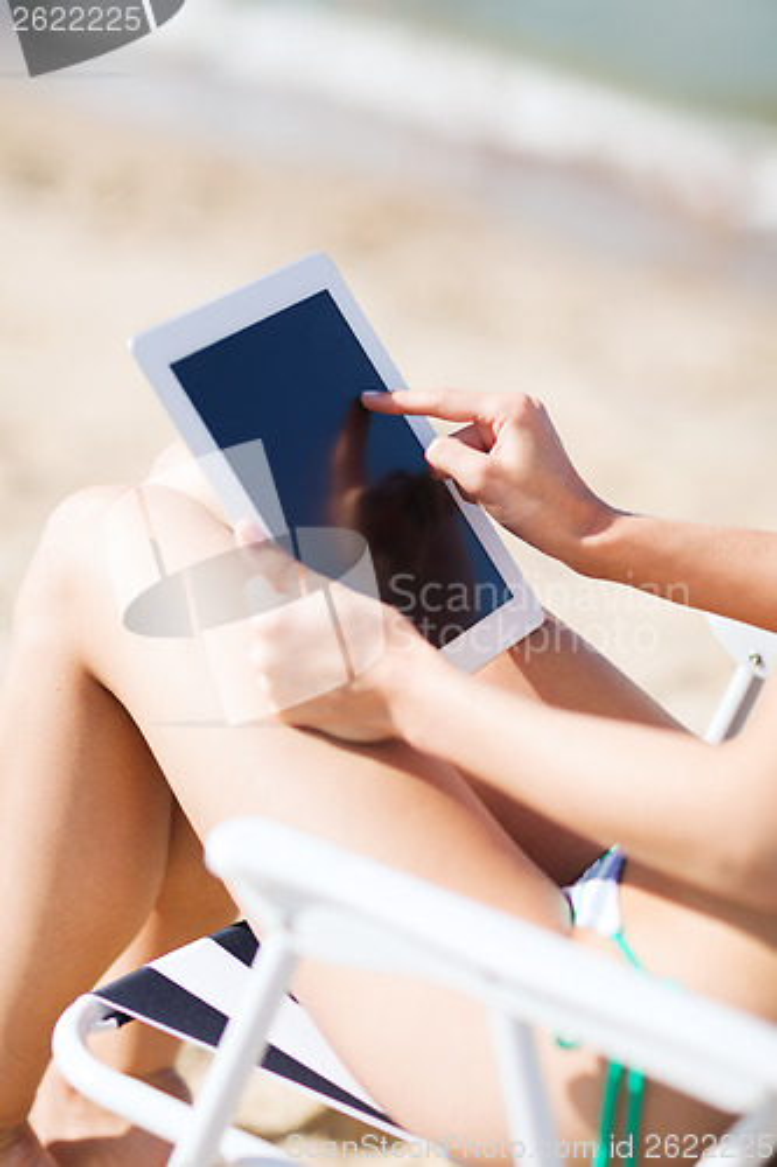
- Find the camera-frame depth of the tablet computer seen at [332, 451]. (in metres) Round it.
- Estimated at 1.15 m.
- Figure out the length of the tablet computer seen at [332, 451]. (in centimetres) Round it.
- Somewhere around 23 cm.
